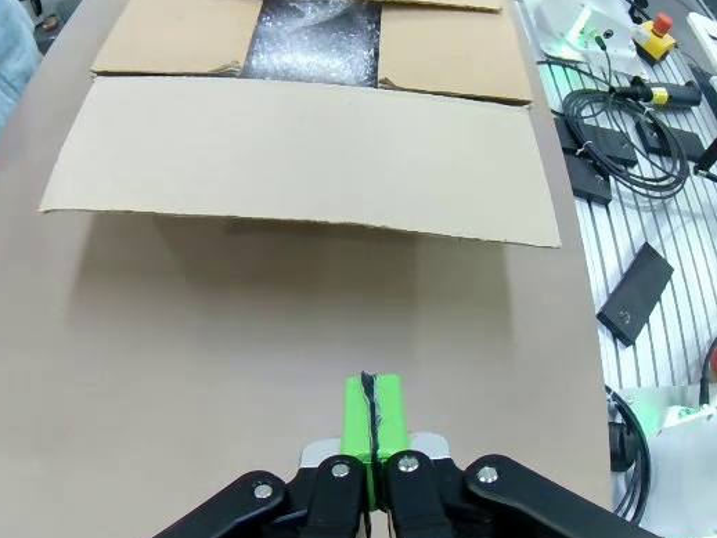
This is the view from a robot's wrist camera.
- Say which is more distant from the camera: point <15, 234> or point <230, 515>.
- Point <15, 234>.
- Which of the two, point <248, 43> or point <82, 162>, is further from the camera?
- Point <248, 43>.
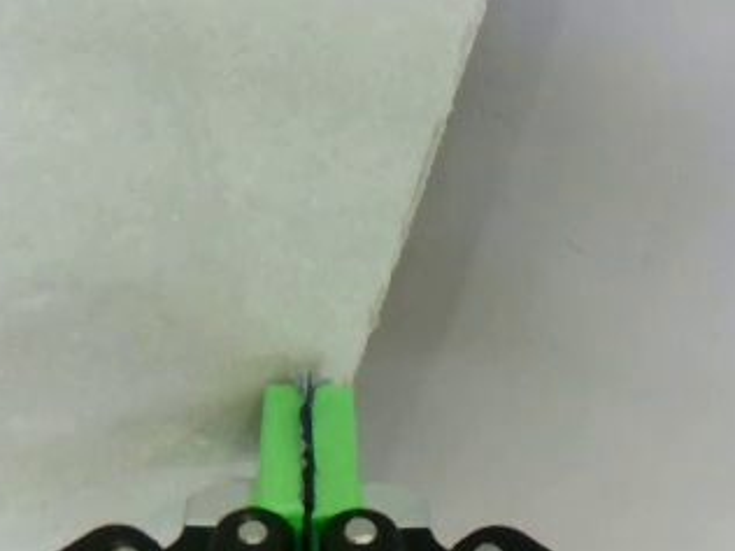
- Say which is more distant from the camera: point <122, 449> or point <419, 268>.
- Point <419, 268>.
